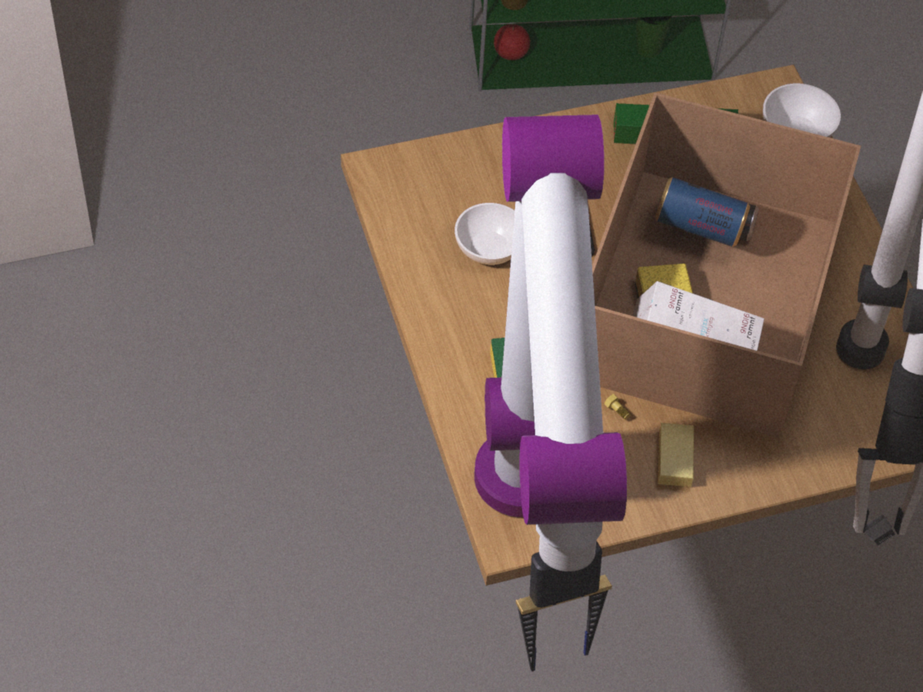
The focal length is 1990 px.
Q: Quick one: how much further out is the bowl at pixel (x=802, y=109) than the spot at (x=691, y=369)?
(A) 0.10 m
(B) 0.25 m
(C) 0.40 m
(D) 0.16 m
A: C
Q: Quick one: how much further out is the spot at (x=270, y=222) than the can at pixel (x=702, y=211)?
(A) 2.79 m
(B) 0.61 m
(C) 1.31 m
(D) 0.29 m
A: C
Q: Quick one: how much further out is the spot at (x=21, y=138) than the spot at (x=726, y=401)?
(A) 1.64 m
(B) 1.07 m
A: B
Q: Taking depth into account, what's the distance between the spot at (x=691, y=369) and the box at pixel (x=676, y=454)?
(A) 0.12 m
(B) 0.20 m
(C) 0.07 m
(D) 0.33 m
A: A
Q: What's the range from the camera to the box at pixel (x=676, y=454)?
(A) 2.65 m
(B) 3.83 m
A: A
